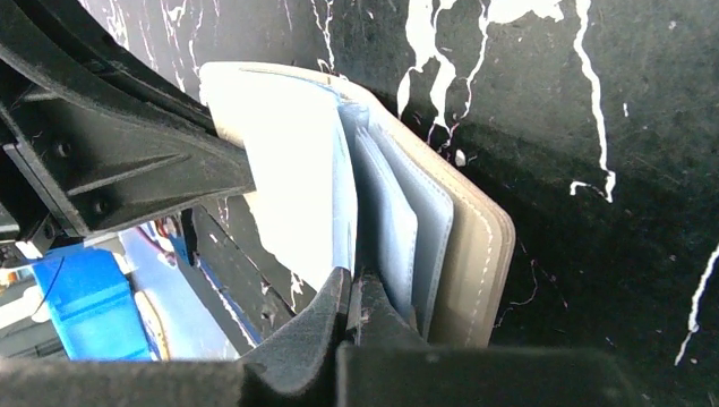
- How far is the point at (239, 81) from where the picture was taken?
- It's roughly 18.5 cm from the lens.
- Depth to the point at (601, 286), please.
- Around 11.3 cm.
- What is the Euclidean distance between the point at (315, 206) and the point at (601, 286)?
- My estimate is 10.5 cm.
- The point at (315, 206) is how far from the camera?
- 18.6 cm or so.
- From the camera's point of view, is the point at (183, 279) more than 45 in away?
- No
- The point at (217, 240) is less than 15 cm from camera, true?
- No
